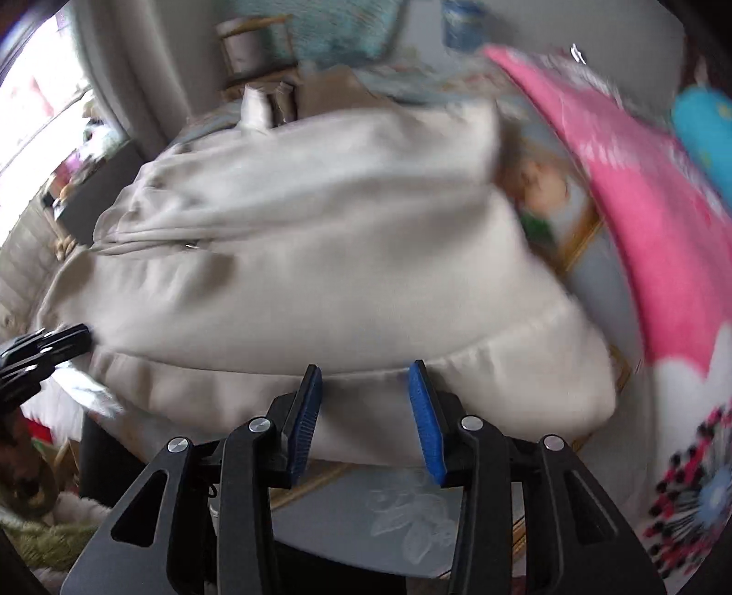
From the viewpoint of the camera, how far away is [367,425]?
0.374 feet

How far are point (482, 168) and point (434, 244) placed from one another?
8.3 centimetres

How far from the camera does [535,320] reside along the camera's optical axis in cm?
11.1

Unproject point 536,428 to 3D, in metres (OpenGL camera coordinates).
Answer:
(0.071, -0.054, -0.092)

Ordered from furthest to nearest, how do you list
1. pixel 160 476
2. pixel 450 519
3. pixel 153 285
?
pixel 153 285
pixel 450 519
pixel 160 476

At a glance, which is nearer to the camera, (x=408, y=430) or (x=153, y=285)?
(x=408, y=430)

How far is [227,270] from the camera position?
0.559ft

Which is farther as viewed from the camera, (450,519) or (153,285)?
(153,285)

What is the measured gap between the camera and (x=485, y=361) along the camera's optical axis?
11.2 cm

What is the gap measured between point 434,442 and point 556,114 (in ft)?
1.439

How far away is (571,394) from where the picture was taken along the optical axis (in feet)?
0.295

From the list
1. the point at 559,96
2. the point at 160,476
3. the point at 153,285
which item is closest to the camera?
the point at 160,476

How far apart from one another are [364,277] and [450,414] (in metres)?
0.089

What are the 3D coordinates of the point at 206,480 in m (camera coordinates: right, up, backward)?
(-0.048, -0.055, -0.062)

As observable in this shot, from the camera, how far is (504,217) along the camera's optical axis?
0.467 ft

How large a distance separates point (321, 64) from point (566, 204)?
1.931 meters

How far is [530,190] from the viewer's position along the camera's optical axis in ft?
0.607

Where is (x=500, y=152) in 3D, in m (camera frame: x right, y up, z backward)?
(0.113, 0.123, -0.196)

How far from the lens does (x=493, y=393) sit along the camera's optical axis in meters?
0.104

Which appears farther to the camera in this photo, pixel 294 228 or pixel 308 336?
pixel 294 228

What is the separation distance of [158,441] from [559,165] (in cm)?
36.7

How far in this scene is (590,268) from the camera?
14.0cm

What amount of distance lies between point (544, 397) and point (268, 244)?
17.7 centimetres
